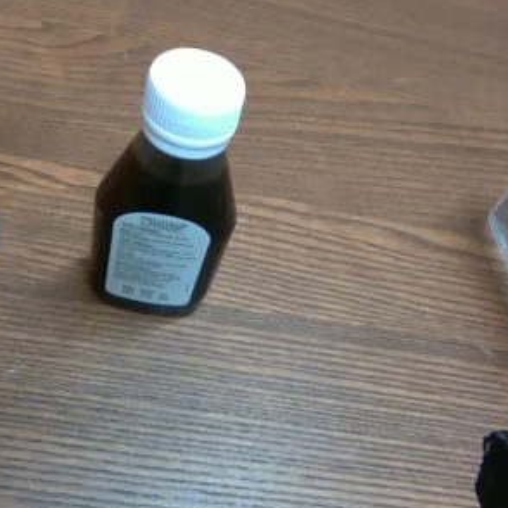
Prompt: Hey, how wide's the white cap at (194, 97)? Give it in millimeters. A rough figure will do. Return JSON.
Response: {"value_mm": 28}

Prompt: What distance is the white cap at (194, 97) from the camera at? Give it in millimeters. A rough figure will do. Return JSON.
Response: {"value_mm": 159}

